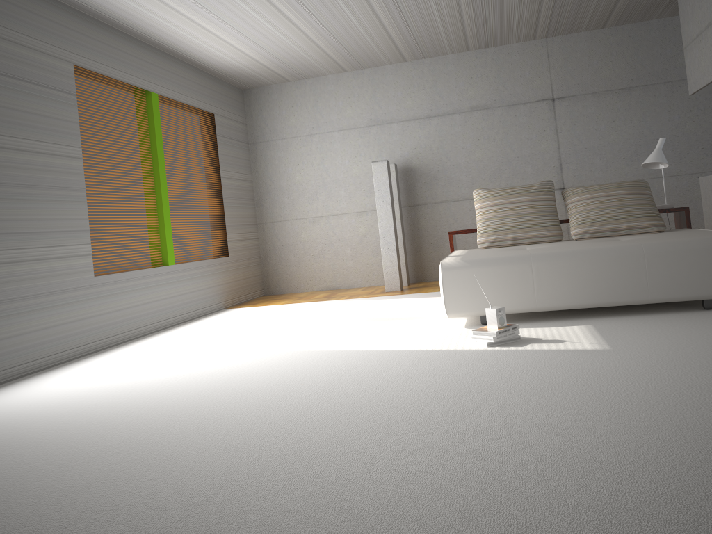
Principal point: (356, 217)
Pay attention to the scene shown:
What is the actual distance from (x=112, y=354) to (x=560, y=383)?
12.5 feet

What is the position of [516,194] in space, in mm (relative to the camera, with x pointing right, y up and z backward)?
(1569, 229, -5993)

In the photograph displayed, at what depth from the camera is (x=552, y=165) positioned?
8315 millimetres

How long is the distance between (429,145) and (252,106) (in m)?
2.76

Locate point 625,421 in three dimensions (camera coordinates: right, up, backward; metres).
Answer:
(1.01, -0.77, -2.31)

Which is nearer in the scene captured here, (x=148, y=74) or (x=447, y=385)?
(x=447, y=385)

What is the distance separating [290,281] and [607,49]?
17.9 feet

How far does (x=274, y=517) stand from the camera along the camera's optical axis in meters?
1.83

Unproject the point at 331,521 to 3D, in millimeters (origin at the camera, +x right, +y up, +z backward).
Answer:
(-71, -872, -1766)

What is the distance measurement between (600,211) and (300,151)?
4.76 meters

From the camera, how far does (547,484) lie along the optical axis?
185cm

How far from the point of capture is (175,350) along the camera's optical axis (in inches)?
199

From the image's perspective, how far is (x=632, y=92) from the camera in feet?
26.5

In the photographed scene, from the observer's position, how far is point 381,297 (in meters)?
7.37

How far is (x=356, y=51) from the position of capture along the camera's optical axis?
26.3 feet

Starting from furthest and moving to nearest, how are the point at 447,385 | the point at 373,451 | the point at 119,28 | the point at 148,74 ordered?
the point at 148,74 → the point at 119,28 → the point at 447,385 → the point at 373,451

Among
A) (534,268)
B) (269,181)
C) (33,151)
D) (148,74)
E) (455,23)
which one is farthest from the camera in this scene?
(269,181)

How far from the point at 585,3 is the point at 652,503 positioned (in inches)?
258

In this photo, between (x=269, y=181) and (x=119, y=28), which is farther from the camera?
(x=269, y=181)

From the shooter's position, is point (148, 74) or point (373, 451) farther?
point (148, 74)

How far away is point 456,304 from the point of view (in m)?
4.66

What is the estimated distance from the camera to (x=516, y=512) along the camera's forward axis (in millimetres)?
1697

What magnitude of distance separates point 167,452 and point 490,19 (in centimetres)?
625
